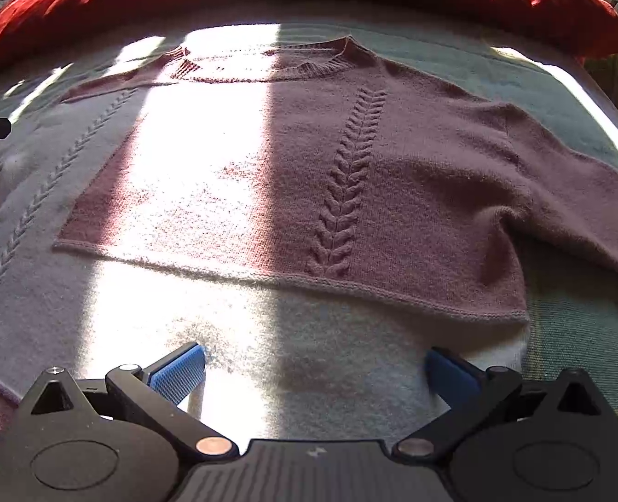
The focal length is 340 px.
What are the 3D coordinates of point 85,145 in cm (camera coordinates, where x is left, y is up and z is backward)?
(19.4, 9.4, -24.2)

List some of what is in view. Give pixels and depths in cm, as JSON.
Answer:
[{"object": "pink-and-white sweater", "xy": [309, 172], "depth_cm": 20.0}]

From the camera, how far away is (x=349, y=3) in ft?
1.465

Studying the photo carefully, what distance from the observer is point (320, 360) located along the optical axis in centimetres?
14.2

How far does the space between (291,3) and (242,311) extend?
52.5 cm

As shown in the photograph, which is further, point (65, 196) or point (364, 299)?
point (65, 196)

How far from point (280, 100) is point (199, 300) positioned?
0.563ft

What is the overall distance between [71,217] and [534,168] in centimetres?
33.2

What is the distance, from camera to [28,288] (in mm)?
164

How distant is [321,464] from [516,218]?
0.178 m

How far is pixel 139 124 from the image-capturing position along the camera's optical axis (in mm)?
248

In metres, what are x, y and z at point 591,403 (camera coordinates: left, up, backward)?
(-0.070, -0.037, -0.057)

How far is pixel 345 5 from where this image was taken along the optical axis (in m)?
0.442

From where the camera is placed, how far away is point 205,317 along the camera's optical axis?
0.500 feet

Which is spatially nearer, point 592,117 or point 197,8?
point 592,117

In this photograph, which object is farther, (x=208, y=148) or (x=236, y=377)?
(x=208, y=148)

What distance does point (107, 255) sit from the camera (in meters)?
0.172

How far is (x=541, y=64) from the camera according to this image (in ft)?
1.207
